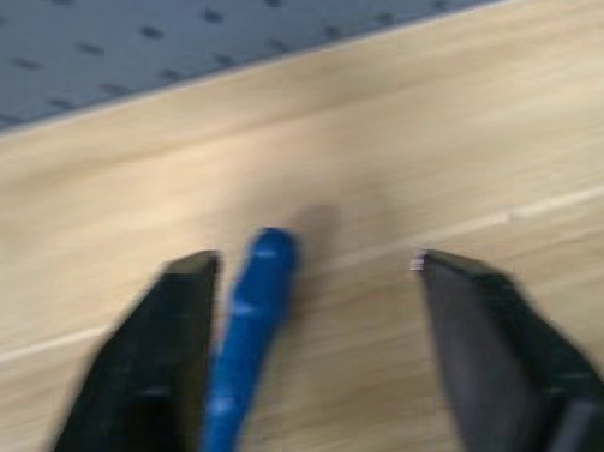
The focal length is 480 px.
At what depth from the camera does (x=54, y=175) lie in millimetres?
205

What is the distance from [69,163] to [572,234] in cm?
20.7

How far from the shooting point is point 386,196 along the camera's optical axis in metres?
0.188

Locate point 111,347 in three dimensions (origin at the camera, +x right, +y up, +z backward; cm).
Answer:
(-2.9, -1.8, -7.1)

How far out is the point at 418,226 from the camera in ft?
0.597

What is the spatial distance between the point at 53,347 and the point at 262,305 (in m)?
0.086

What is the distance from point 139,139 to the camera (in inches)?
8.23

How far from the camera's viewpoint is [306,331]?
0.165 m

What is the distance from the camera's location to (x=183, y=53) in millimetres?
202

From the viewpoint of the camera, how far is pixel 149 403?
0.218 feet

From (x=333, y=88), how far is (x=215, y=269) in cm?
13.2

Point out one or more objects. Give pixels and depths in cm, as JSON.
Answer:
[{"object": "small blue-handled screwdriver", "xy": [246, 339], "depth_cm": 14.8}]

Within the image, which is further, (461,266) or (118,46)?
(118,46)

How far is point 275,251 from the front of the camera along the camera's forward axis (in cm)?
16.0

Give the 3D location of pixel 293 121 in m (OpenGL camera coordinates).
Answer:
(-0.004, 0.045, -0.206)

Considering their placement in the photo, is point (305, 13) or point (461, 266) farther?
point (305, 13)

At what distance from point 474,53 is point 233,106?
110 mm

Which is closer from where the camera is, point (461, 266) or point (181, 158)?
point (461, 266)
